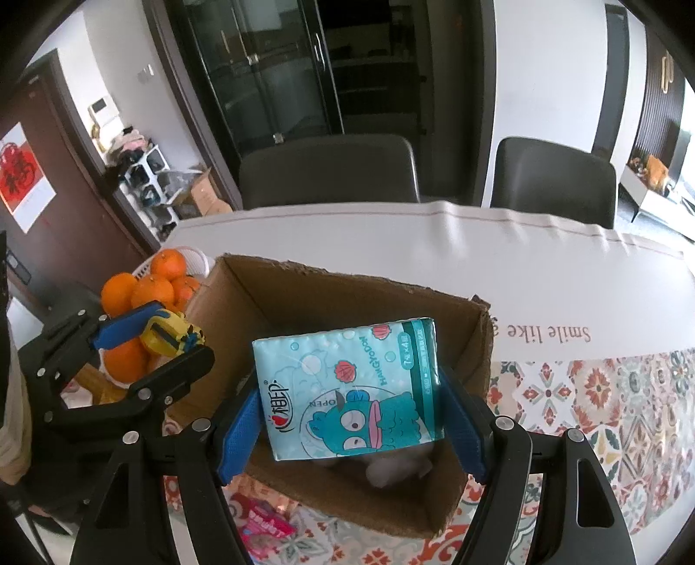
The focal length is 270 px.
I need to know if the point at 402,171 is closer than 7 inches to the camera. no
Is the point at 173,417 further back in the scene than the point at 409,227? no
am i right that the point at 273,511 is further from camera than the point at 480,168 no
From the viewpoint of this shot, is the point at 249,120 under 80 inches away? yes
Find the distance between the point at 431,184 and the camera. 58.2 inches
